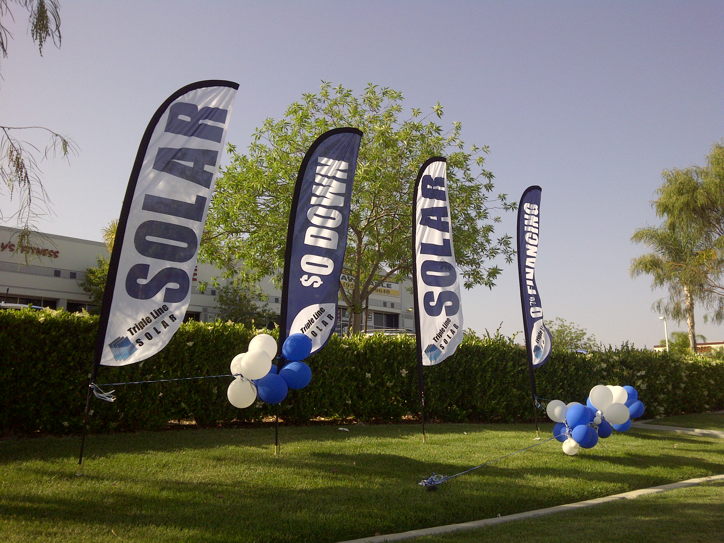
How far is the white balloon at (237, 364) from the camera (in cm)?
702.7
